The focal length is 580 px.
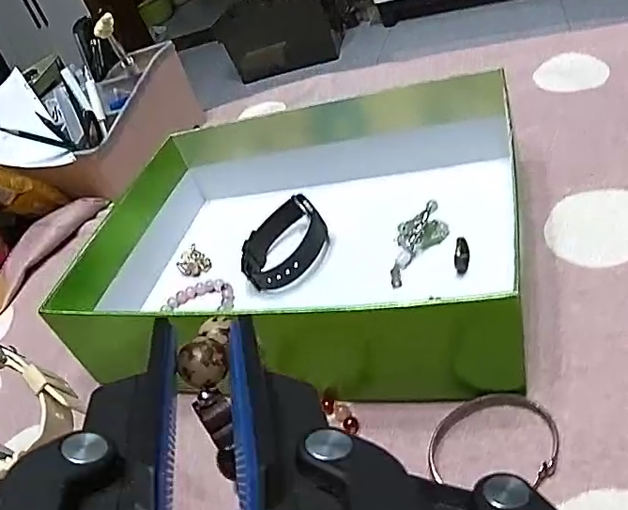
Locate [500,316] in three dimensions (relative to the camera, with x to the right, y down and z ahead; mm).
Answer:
(77, 26, 229)

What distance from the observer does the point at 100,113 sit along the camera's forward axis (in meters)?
0.558

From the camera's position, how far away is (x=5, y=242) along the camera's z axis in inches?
22.46

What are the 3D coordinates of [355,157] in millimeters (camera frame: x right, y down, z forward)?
(32, -73, 435)

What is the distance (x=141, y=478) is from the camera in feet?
0.260

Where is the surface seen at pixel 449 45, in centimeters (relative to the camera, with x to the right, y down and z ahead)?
(41.8, -60.1, 160.4)

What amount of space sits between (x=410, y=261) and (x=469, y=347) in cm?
12.2

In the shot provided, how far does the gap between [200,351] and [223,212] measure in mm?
362

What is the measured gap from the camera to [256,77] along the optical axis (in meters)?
1.919

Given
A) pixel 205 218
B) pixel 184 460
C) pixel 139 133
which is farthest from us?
pixel 139 133

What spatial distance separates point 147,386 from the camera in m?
0.100

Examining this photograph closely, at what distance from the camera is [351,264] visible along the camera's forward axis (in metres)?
0.381

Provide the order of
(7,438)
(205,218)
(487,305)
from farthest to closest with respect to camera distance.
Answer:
(205,218) > (7,438) > (487,305)

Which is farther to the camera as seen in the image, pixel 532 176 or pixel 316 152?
pixel 316 152

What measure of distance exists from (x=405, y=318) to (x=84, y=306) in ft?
0.732

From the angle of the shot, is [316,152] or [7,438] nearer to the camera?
[7,438]

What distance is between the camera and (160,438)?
8.7 cm

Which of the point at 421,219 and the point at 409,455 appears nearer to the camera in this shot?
the point at 409,455

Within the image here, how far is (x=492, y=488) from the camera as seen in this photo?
0.076m

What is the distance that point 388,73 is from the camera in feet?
1.834

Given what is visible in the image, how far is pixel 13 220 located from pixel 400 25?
1.615m

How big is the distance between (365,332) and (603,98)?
311mm

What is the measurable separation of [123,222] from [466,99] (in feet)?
0.850
